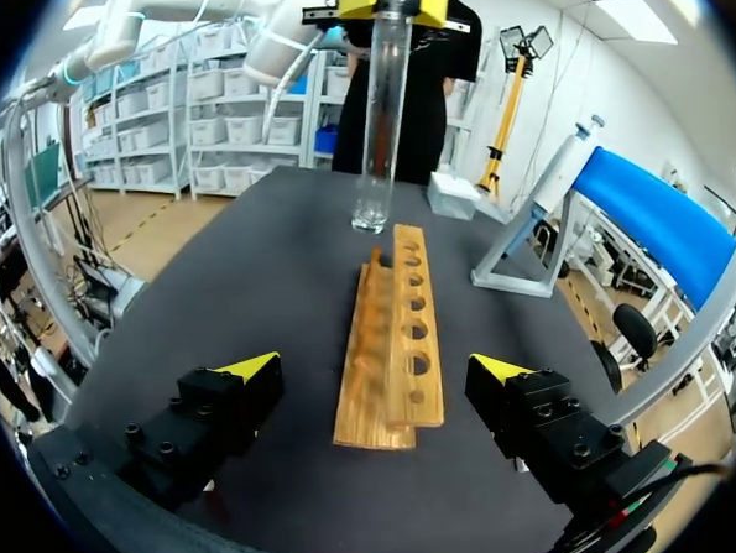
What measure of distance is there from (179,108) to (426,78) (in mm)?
2408

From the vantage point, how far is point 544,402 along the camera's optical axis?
0.061 metres

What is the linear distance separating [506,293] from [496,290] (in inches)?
0.73

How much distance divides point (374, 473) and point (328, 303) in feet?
0.667

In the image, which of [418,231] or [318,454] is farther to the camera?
[418,231]

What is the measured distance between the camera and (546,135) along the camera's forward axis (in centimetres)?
181.2

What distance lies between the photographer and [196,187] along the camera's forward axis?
1.968 meters

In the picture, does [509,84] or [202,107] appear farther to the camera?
[202,107]

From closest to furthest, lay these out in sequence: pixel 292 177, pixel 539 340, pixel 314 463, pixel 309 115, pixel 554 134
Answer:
pixel 314 463
pixel 539 340
pixel 292 177
pixel 309 115
pixel 554 134

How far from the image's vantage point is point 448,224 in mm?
545

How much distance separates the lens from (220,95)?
1.469 metres

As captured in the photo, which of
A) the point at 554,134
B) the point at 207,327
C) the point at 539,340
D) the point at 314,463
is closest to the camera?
the point at 314,463

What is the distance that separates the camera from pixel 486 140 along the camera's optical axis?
1973mm

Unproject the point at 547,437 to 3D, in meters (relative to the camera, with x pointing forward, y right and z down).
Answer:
(0.047, 0.047, 0.044)

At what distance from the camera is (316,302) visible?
1.040 ft

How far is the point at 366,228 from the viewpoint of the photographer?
1.488ft

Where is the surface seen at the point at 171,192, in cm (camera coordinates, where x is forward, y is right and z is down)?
(198.4, -200.0, -81.8)

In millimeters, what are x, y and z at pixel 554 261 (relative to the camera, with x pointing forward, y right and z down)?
(354, 310, -22)

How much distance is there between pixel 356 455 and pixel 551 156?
9.381ft

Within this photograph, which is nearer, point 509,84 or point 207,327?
point 207,327

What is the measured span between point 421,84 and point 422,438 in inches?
31.05

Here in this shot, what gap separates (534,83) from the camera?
59.78 inches

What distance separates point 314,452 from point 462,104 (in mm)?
2347
